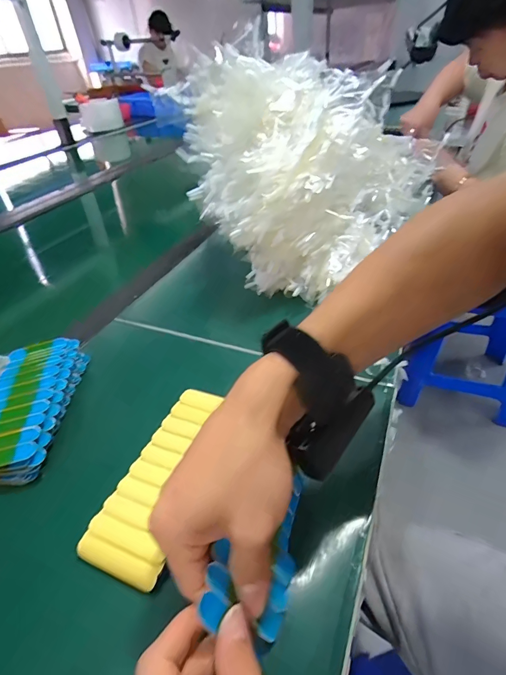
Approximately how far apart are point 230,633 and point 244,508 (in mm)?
59

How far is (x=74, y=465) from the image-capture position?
359 mm

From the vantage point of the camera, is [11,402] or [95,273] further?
[95,273]

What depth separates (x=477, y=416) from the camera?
1.201 meters

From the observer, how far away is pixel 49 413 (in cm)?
33.0

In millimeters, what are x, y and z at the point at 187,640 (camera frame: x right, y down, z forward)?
(-32, 148, 182)

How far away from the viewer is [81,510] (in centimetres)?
34.6

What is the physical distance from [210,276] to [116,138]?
5.453 feet

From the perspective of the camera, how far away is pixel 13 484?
299mm

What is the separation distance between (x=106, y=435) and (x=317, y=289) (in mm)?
284

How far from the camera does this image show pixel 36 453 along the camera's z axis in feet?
0.985

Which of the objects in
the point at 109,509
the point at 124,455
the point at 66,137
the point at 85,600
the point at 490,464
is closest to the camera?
the point at 109,509

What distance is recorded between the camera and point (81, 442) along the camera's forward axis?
0.368m

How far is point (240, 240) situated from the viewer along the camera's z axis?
0.463 metres

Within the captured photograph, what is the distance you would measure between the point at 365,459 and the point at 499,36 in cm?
90.0

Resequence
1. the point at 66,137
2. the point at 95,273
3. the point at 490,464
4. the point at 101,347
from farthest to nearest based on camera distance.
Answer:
the point at 95,273, the point at 66,137, the point at 490,464, the point at 101,347

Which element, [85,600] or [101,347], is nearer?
[85,600]

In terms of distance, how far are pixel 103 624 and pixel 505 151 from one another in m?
1.017

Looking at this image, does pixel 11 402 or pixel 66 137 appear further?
pixel 66 137

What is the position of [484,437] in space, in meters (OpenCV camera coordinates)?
(0.722, 0.311, 1.162)

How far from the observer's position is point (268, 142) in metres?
0.447

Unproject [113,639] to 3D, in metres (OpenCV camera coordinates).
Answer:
(-0.111, 0.240, 0.296)

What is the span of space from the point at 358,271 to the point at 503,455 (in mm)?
1215
